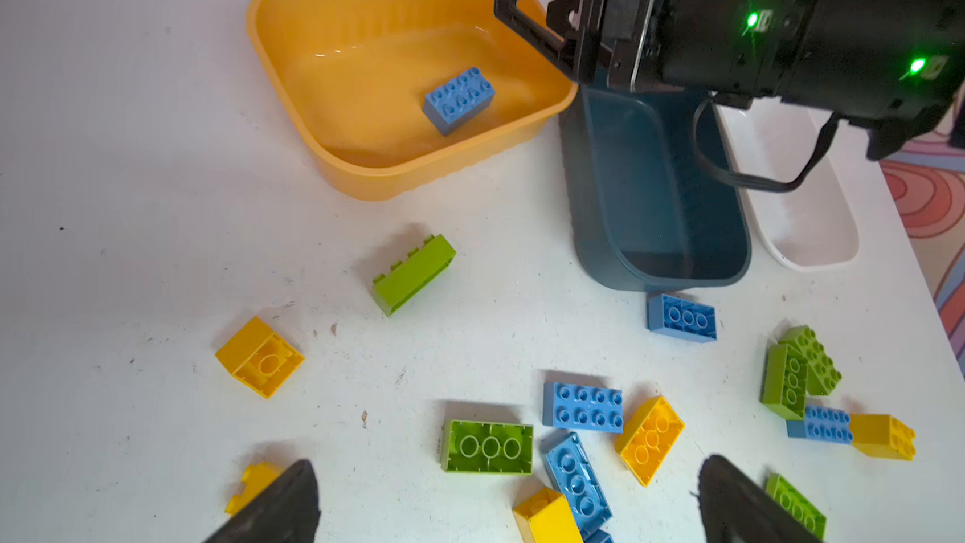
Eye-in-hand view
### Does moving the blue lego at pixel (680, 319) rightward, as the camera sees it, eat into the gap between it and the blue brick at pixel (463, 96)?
no

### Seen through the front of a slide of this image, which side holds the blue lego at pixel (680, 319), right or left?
right

